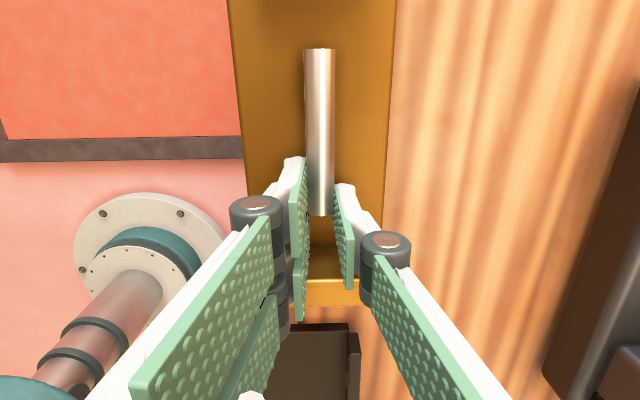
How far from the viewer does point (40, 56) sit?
87.6 cm

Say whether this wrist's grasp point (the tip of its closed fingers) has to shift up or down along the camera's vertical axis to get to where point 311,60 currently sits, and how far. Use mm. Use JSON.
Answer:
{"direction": "up", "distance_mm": 79}

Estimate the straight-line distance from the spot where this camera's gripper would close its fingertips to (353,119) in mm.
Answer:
62

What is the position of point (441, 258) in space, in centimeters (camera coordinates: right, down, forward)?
(9.4, 4.5, 24.5)

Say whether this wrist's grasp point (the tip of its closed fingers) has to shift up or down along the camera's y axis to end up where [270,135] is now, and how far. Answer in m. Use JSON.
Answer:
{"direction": "up", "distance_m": 0.050}

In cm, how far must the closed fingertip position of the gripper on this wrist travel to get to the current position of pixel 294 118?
6.2

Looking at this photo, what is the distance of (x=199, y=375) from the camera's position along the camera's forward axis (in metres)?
0.07

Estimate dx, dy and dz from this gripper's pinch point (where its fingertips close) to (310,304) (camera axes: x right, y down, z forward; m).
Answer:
(-0.006, 0.051, 0.012)

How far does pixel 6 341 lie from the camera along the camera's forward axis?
1311 millimetres

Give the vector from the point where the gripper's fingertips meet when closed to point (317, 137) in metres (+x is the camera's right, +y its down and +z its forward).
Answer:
(-0.002, -0.044, -0.009)

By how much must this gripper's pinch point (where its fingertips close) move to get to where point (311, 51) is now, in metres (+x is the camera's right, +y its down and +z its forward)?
(-0.005, -0.082, -0.024)

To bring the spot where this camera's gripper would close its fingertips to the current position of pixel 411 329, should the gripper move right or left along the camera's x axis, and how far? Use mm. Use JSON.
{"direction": "right", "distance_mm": 25}

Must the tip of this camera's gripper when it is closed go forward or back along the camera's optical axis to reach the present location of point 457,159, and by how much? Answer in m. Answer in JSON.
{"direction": "forward", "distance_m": 0.040}

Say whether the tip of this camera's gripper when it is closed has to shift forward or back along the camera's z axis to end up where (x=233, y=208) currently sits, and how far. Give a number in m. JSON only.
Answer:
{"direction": "back", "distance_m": 0.062}

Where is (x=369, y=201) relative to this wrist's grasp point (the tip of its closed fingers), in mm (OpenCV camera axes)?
(32, -10, 31)

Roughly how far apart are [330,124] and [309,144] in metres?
0.01

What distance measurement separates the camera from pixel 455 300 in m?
0.26

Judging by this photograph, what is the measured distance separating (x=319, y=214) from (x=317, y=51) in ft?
0.28

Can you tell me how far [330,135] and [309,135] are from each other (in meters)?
0.01

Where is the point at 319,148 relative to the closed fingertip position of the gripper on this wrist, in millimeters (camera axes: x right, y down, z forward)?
(-1, -38, -7)
